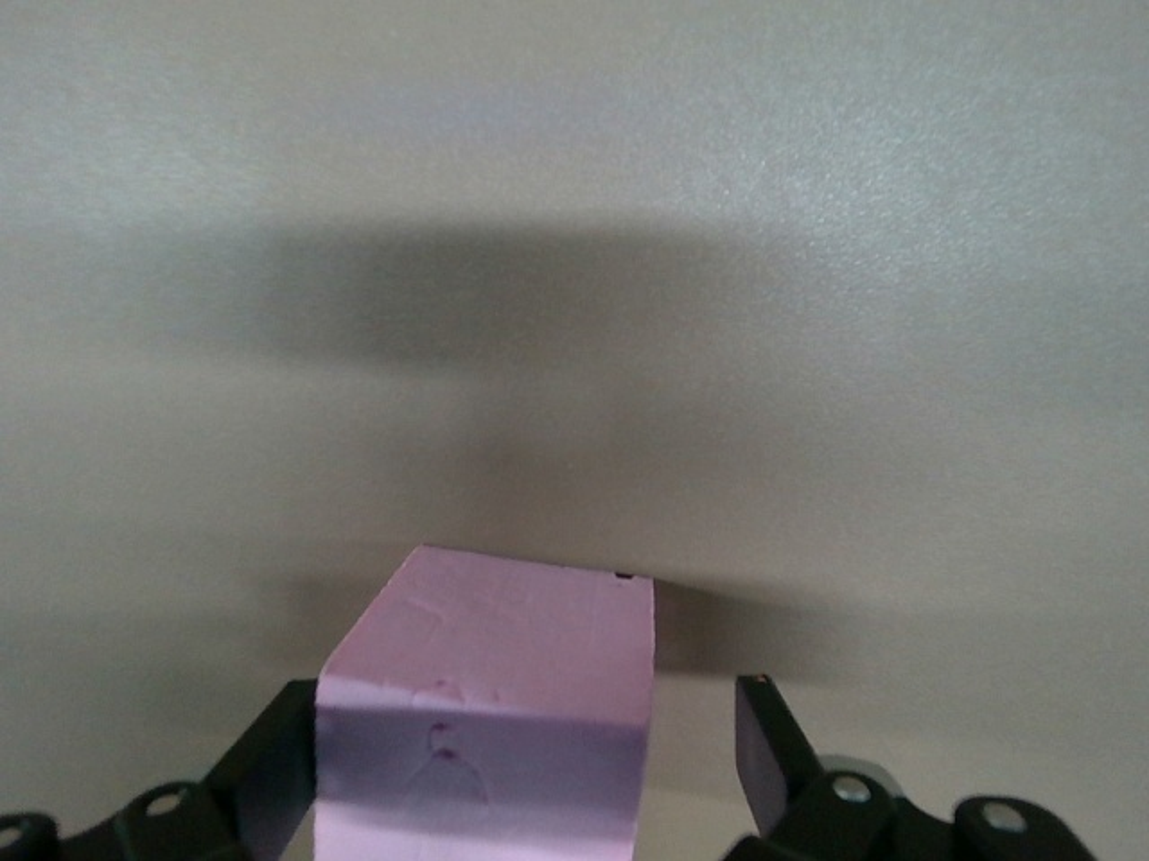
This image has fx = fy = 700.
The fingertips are 0.020 meters off the table.
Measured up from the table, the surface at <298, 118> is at 0.000 meters.
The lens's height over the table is 0.159 meters.
